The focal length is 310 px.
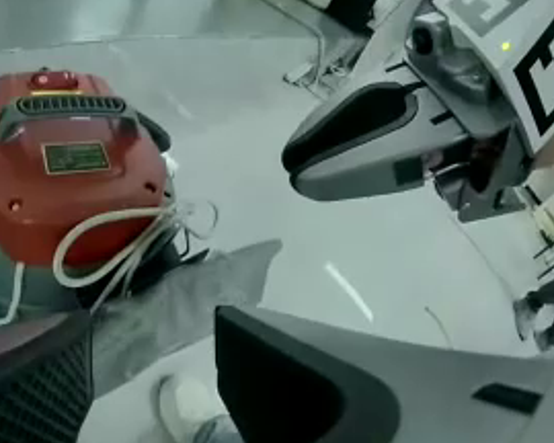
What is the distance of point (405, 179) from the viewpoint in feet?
0.645

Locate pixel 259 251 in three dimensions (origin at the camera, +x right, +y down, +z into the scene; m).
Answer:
(-0.018, 0.032, 0.343)

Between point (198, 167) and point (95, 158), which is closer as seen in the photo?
point (95, 158)

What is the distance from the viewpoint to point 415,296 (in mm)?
1256

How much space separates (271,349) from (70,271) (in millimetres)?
213

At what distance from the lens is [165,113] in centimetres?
97.7

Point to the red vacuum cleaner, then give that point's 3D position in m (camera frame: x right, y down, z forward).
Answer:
(62, 181), at (-0.170, -0.029, 0.208)

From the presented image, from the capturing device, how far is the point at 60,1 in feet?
1.843

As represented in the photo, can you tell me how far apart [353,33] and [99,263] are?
2.971m

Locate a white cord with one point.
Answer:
[111, 240]

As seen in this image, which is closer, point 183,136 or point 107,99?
point 107,99

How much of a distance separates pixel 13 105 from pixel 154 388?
0.574 meters

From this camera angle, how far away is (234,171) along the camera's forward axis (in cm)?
103.5

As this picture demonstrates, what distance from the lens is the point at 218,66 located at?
106.6 centimetres

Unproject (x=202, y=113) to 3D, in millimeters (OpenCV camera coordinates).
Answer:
(-266, -408, 1115)

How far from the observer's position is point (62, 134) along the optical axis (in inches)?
8.98

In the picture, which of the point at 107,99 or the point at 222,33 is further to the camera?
the point at 222,33

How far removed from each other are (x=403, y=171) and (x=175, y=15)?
3.350 feet

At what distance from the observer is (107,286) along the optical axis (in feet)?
0.798
